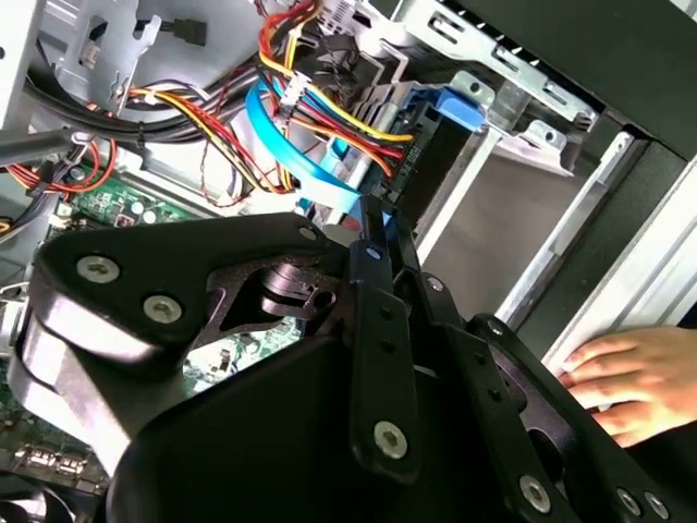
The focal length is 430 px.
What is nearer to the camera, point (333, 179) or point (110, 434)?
point (110, 434)

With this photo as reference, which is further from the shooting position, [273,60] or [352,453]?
[273,60]

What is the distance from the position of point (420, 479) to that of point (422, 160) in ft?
0.407

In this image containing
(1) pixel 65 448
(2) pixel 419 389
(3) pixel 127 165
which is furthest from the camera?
(1) pixel 65 448

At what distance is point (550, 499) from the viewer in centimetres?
6.6

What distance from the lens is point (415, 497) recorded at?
0.214 feet

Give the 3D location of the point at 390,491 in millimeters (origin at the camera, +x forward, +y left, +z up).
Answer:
(61, -6, -33)

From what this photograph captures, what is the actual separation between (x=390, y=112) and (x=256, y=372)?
0.124 m

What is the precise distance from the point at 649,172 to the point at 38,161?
30.7 cm

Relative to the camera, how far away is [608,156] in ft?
0.530

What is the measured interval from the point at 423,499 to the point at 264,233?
0.066 meters

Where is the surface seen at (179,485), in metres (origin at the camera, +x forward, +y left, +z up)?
(0.053, 0.021, -0.028)

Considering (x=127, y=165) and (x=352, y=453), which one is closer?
(x=352, y=453)

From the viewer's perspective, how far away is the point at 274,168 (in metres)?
0.304

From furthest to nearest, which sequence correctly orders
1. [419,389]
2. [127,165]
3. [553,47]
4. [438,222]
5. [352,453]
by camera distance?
1. [127,165]
2. [438,222]
3. [553,47]
4. [419,389]
5. [352,453]

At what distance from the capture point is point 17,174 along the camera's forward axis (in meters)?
0.245

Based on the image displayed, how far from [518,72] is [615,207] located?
6.4 centimetres

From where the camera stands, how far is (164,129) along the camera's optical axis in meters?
0.247

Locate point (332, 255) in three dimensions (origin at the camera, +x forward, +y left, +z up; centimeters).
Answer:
(12.0, 0.4, 0.1)

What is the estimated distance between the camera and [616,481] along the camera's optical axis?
83 mm

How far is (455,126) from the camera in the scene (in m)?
0.166

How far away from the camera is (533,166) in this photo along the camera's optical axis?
23.4 cm

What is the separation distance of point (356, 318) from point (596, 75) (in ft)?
0.409
